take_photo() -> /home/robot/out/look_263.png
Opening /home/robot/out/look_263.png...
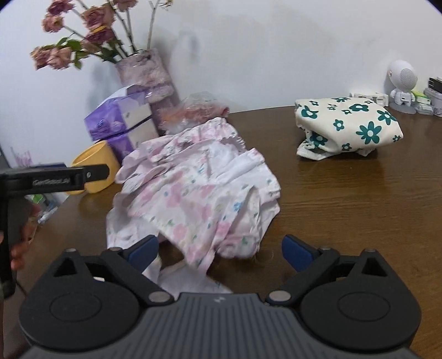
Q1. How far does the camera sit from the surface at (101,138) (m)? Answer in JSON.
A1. {"estimate_m": 0.418}

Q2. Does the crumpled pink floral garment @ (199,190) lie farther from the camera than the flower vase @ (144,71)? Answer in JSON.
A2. {"estimate": false}

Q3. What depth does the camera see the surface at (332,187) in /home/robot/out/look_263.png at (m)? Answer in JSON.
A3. {"estimate_m": 0.219}

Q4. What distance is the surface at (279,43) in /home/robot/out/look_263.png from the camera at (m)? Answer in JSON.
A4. {"estimate_m": 0.404}

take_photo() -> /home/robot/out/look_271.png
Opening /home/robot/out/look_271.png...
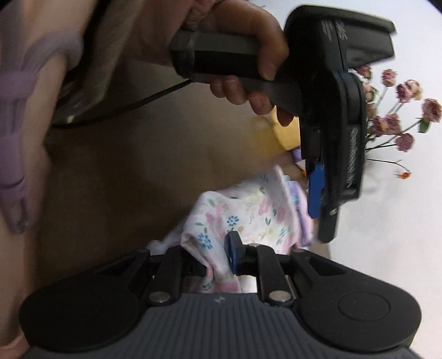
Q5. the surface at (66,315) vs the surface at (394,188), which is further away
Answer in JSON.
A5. {"estimate": "surface at (394,188)"}

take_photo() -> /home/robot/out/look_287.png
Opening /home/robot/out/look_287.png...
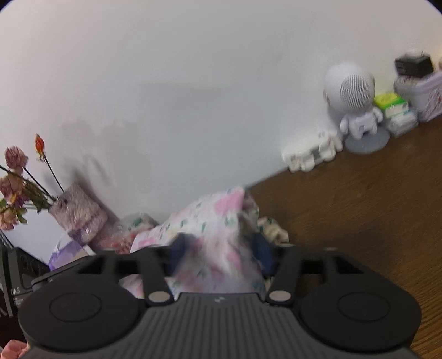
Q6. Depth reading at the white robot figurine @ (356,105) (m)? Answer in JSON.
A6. {"estimate_m": 0.224}

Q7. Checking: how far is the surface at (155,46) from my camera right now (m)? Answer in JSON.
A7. {"estimate_m": 0.285}

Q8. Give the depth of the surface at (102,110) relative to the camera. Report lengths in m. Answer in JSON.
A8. {"estimate_m": 0.368}

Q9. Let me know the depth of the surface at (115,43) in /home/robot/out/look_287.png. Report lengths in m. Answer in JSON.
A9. {"estimate_m": 0.284}

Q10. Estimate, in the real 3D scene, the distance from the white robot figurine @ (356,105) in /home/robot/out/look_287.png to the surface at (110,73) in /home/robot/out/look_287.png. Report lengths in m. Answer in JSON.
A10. {"estimate_m": 0.435}

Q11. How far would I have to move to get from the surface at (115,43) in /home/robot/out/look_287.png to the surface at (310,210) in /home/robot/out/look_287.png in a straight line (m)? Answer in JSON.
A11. {"estimate_m": 0.440}

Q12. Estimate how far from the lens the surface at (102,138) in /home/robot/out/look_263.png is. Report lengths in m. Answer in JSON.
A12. {"estimate_m": 0.418}

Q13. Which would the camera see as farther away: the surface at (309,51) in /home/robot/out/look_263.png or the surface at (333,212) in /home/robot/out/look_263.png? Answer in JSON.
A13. {"estimate": "surface at (309,51) in /home/robot/out/look_263.png"}

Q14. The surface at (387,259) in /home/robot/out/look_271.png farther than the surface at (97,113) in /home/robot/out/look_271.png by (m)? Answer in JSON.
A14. {"estimate_m": 0.357}

